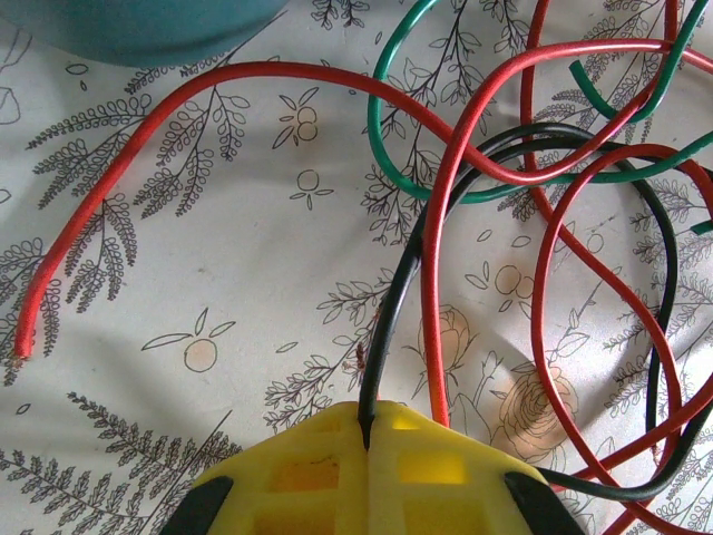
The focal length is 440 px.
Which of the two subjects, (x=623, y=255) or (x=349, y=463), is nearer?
(x=349, y=463)

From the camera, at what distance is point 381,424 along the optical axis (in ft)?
0.261

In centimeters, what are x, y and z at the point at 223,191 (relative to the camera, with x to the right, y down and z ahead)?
(-3.4, -1.9, 10.8)

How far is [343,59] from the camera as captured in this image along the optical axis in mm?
114

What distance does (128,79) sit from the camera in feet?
0.337

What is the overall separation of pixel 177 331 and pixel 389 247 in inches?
2.30

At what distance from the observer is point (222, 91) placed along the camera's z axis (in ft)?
0.353

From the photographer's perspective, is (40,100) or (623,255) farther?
(623,255)

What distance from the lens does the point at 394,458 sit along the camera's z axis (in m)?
0.068

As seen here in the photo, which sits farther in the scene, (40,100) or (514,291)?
(514,291)

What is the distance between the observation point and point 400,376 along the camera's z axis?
12.0cm

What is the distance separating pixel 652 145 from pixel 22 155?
0.539ft

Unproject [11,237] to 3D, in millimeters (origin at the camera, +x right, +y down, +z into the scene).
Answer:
(-80, -7, 98)

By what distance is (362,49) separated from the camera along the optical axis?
115 mm

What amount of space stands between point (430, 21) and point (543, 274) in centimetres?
7.8

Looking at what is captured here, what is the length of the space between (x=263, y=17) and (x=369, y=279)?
0.071 m

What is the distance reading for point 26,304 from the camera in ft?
0.321
